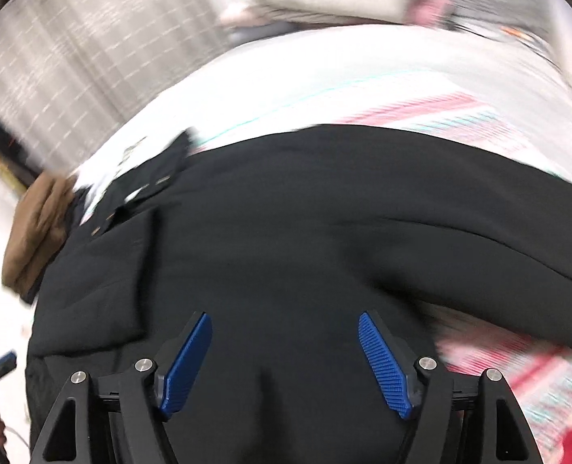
So how far away from us is pixel (209, 441) in this picture? Report lengths in mm. Digits only.
122
Depth comparison between pixel (258, 53) and pixel (270, 389): which is farther?
pixel (258, 53)
So how far away from us is pixel (187, 425) in this picture? Report lengths in mm. Digits only.
133
What's the depth of pixel (323, 366) in this frame? Report lengths in mm. Digits only.
141
How far does the camera sit from pixel (300, 246)? Report lengths in mm. Digits only.
195
What is the depth value of pixel (337, 324)? Report lengths in mm. Digits only.
155
Pixel (337, 324) and pixel (187, 425): distance? Report lengths in mm. Digits only.
135
I want to know how far pixel (258, 53) is from pixel (300, 246). Report lengths in mm. Digits only.
1015
